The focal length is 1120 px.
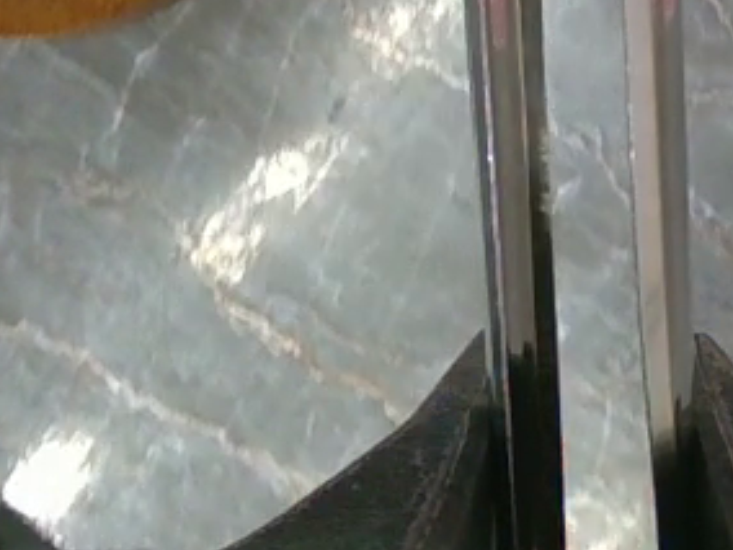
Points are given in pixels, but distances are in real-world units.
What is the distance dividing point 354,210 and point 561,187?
3.7 cm

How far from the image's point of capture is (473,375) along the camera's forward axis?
128mm

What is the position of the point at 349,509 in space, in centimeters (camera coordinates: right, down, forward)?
(-0.1, 1.9, 9.3)

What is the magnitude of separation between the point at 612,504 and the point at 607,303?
3.8cm

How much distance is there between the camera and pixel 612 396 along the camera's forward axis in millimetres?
194

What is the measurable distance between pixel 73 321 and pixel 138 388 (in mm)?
17

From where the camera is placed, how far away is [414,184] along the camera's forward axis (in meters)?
0.196

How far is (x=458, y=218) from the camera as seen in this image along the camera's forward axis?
0.195 m

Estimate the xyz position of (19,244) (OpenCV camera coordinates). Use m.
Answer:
(-0.061, -0.006, 0.222)

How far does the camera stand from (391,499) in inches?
3.70

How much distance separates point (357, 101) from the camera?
0.195 m

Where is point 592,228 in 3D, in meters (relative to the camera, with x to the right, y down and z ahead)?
(0.039, -0.008, 0.188)

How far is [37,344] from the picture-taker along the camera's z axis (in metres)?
0.226

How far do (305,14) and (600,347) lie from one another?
0.251 ft

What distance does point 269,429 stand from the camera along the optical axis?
0.216 m

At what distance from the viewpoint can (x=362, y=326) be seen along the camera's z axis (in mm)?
205
